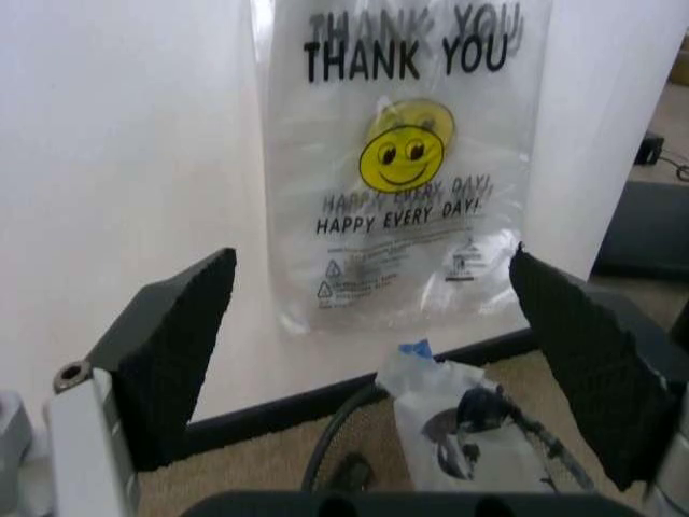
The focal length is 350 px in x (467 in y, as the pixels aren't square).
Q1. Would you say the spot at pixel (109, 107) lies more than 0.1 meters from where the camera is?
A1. yes

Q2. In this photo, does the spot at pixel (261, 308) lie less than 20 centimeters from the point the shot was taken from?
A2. no

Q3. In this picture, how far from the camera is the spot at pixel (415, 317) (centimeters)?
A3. 48.5

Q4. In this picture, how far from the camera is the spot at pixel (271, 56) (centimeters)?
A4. 32.4

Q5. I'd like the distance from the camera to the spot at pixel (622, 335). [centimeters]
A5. 7.9

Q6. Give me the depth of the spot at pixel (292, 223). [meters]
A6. 0.408

